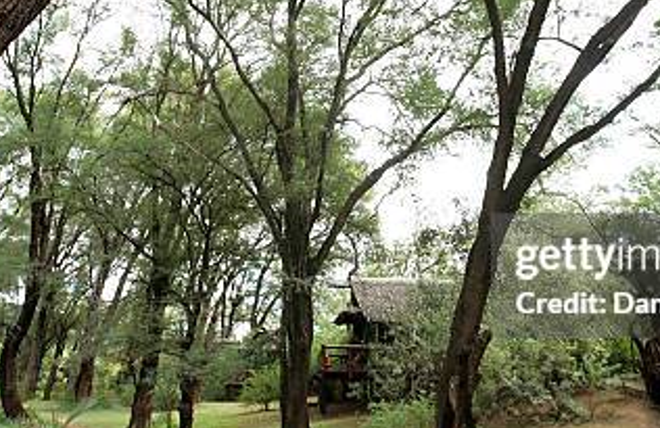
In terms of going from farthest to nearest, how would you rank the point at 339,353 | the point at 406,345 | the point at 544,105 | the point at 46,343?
the point at 46,343
the point at 339,353
the point at 406,345
the point at 544,105

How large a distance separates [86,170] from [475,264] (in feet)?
37.0

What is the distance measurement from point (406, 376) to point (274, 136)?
582cm

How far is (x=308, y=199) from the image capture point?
13.8 meters

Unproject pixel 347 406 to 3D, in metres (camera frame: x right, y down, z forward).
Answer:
(0.55, 5.35, 20.11)

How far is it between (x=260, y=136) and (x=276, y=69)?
227 cm

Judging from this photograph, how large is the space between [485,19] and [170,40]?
955 centimetres

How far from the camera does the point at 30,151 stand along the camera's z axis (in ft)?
61.5

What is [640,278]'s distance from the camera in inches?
544

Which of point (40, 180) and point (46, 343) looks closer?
point (40, 180)

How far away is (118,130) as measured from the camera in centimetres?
1752

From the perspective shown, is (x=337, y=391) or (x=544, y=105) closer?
(x=544, y=105)

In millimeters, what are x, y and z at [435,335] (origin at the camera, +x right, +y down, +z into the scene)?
(2093, 2340, 13698)

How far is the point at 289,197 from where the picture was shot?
13680 millimetres

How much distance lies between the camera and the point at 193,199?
53.2 feet

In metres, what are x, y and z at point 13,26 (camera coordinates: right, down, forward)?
(-1.15, -0.69, 2.53)

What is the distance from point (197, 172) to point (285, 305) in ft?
11.7

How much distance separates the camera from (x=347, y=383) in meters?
20.3

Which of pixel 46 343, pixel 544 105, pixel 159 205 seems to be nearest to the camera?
pixel 544 105

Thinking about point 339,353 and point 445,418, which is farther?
point 339,353

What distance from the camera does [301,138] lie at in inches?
561

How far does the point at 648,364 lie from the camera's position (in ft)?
42.9

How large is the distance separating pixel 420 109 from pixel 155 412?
45.6 ft
